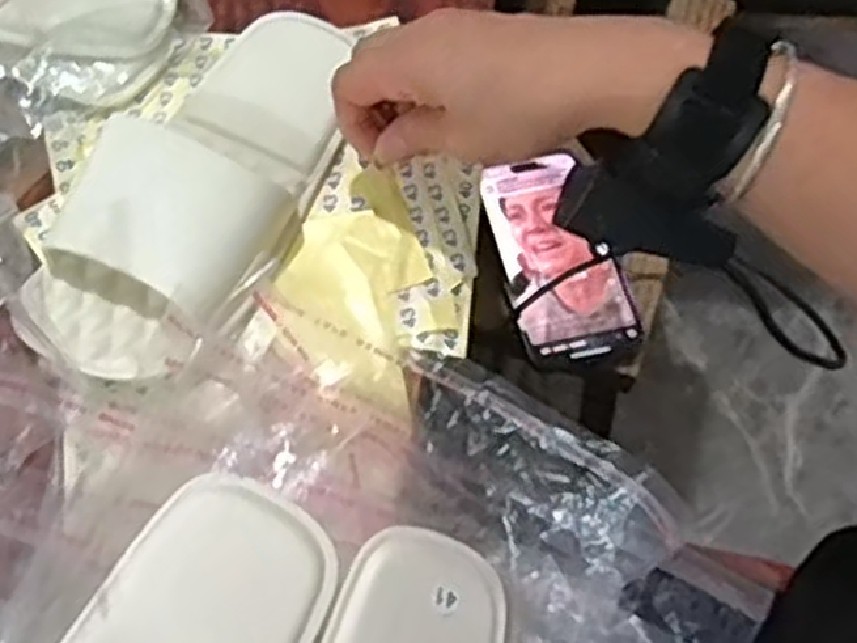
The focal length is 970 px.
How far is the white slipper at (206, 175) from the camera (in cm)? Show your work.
Edges: (296, 14), (86, 379)
Actual size across the line of sight ~ 20.4 cm
Size in the image = sqrt((296 - 86)**2 + (379 - 14)**2) = 421 px
Depth = focal length * actual size / size in the image = 970 * 20.4 / 421 = 47.0 cm
